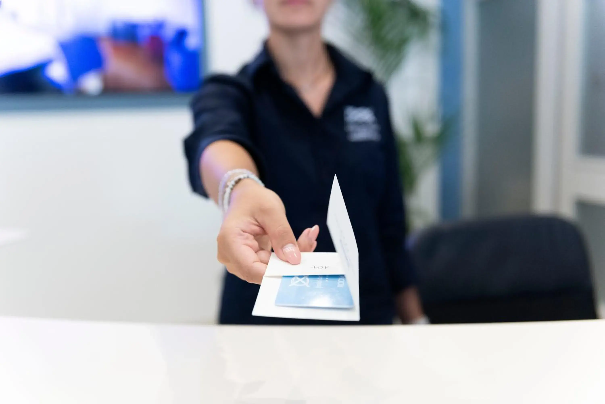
### How far does the blue key card extend at its longest? Round it.
8 centimeters

### What is the distance between the white key card envelope located at <316, 277> and the blue key card located at <314, 292>, measured point to point? Round it.
3 centimeters

### which is deeper the blue key card or the beaded bracelet located at <233, 185>
the beaded bracelet

### Estimate the white key card envelope's real width, not how big it looks in the image. Round it.
12 centimeters

